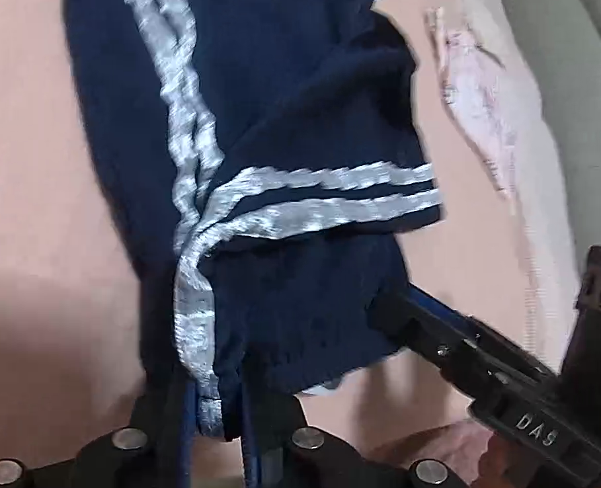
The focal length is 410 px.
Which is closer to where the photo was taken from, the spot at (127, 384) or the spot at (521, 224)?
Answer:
spot at (127, 384)
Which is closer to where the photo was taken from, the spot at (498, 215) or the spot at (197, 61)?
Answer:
spot at (197, 61)
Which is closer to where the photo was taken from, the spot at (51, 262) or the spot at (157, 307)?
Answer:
spot at (51, 262)
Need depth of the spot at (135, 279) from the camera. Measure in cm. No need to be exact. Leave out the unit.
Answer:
11
